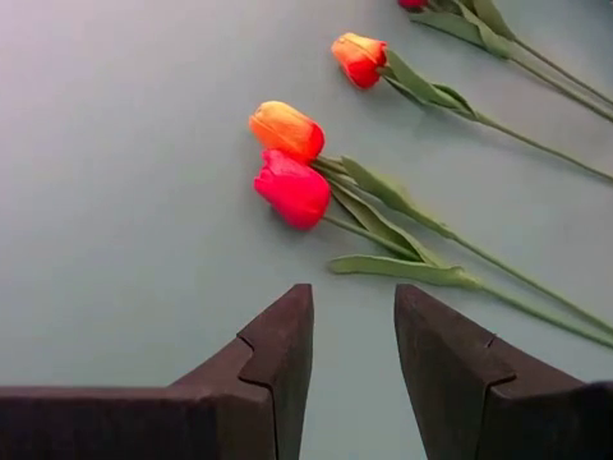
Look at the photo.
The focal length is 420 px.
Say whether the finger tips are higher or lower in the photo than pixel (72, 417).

Higher

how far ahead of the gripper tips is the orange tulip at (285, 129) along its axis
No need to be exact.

6 inches

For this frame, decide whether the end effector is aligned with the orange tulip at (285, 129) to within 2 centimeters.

No

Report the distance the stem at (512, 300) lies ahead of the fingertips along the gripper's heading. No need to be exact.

6 inches

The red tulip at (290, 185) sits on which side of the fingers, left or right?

Left

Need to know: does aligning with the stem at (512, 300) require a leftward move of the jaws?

No

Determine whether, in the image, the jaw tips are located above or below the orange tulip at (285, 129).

Below

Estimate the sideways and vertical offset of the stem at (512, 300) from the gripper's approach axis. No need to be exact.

Right by 5 inches, down by 3 inches

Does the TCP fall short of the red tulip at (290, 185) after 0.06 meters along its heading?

Yes

